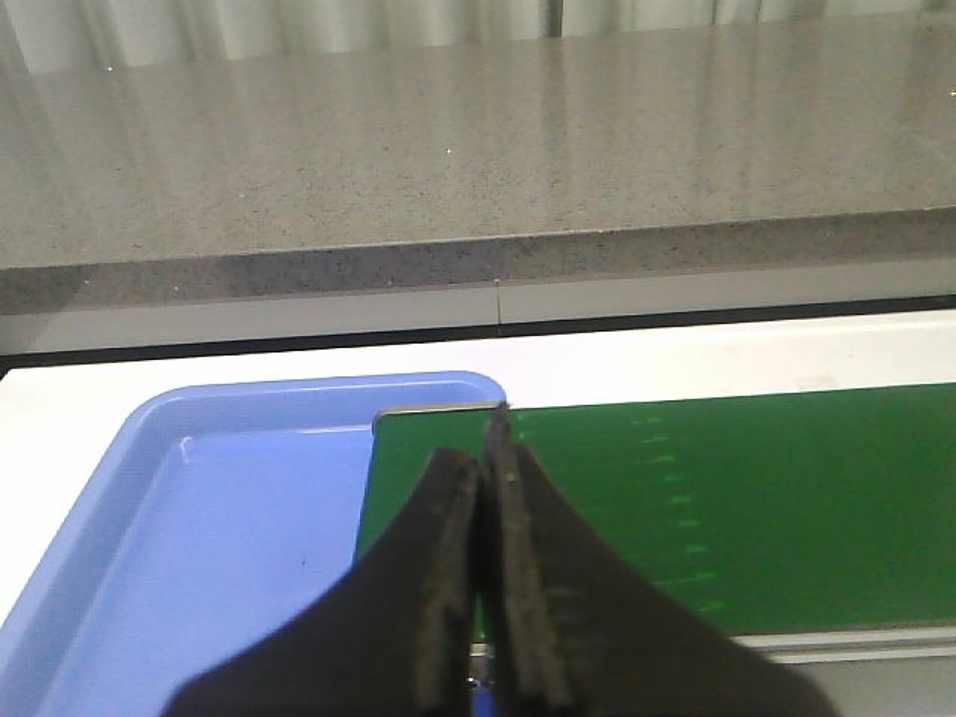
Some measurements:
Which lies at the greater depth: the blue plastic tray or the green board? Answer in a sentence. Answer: Of the blue plastic tray and the green board, the camera is farther from the blue plastic tray.
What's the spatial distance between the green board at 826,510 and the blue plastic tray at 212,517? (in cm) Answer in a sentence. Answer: The distance separating the green board at 826,510 and the blue plastic tray at 212,517 is roughly 35.4 cm.
